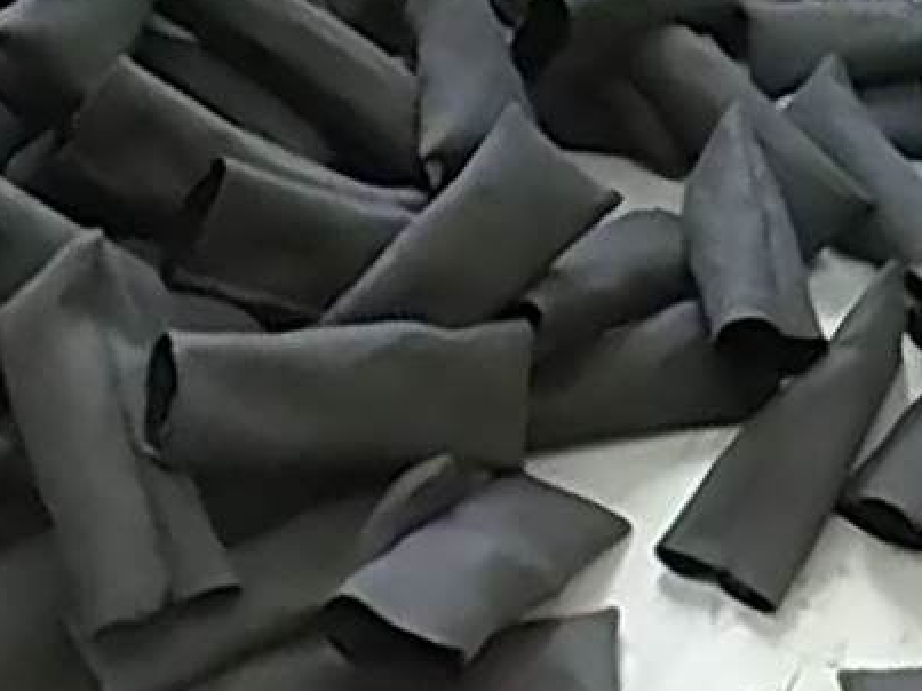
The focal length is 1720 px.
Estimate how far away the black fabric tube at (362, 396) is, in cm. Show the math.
Opposite edges: (147, 404), (529, 396)
Actual size: about 10.4 cm
Size in pixels = sqrt((529 - 147)^2 + (404 - 396)^2) = 382 px
Distance from the camera = focal length * actual size / size in pixels = 1720 * 10.4 / 382 = 46.8 cm
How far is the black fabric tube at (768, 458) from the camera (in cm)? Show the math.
Opposite edges: (899, 268), (683, 576)
Actual size: about 10.7 cm
Size in pixels = sqrt((899 - 683)^2 + (576 - 268)^2) = 376 px
Distance from the camera = focal length * actual size / size in pixels = 1720 * 10.7 / 376 = 48.9 cm
